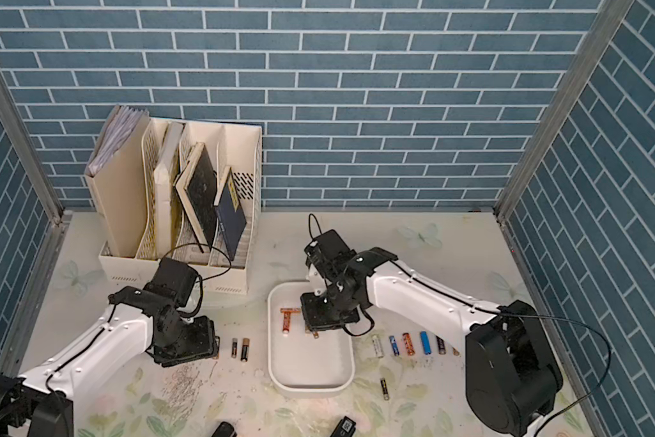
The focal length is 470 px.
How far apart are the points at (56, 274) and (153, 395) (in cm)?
40.4
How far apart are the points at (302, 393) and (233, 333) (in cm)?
19.8
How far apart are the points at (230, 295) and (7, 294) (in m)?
0.500
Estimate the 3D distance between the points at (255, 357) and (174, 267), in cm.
33.3
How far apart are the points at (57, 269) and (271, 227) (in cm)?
52.6
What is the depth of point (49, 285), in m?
1.085
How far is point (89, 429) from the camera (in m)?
0.874
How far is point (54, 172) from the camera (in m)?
1.181
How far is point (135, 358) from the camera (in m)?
0.597
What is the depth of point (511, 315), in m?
0.533
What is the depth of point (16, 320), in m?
1.081
